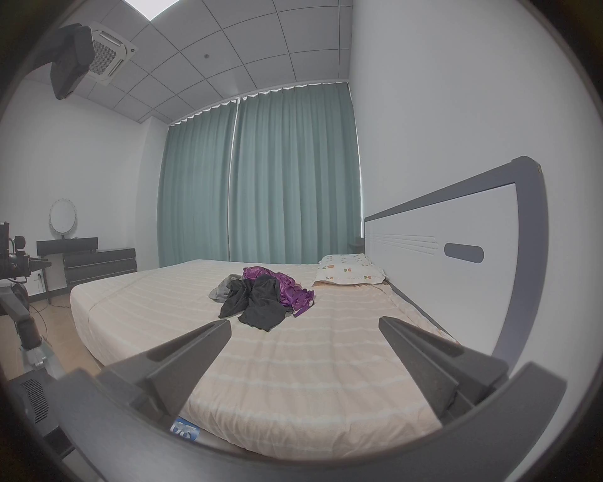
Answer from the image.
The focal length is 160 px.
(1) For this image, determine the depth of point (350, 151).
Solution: About 1782 millimeters from the camera.
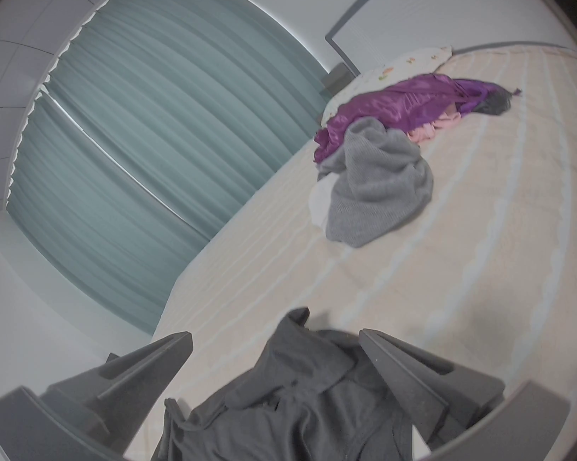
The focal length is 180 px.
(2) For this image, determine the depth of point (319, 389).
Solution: About 134 millimeters from the camera.
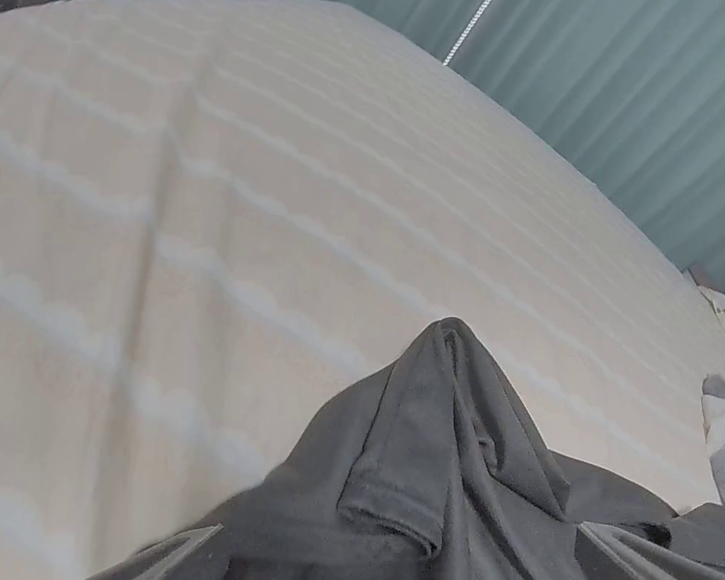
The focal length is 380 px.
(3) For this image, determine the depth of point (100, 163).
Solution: About 211 millimeters from the camera.
